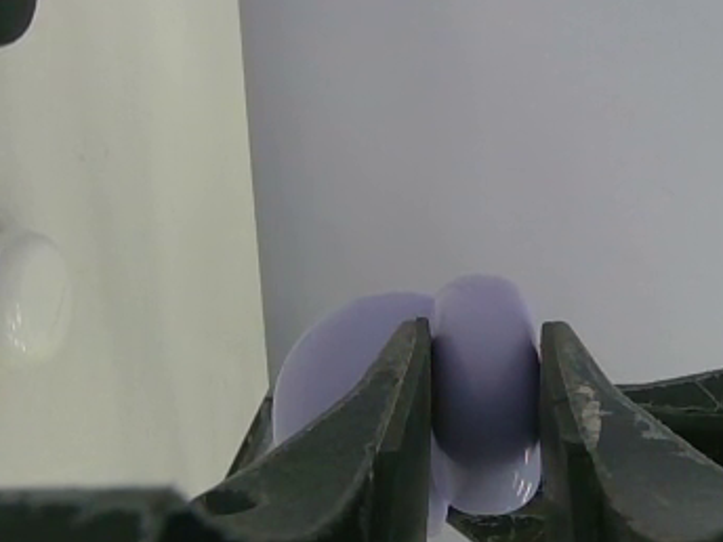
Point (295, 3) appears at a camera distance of 27.6 inches.
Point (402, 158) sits 28.8 inches from the camera.
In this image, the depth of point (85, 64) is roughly 15.2 inches.
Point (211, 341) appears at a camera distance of 22.7 inches.
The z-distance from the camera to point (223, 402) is 23.9 inches.
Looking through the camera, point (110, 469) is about 16.3 inches away.
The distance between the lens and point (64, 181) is 14.5 inches.
